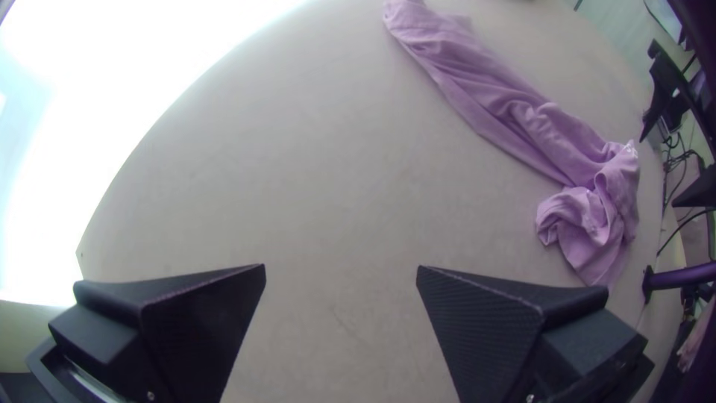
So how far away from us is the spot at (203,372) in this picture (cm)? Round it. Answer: Approximately 6 cm.
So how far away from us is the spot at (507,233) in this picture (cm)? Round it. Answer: Approximately 21 cm.
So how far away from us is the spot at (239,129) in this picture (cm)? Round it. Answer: Approximately 26 cm.
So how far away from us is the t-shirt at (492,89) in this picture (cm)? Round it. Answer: Approximately 22 cm.
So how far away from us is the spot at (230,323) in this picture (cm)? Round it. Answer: Approximately 8 cm.
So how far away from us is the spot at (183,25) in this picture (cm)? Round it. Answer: Approximately 30 cm.
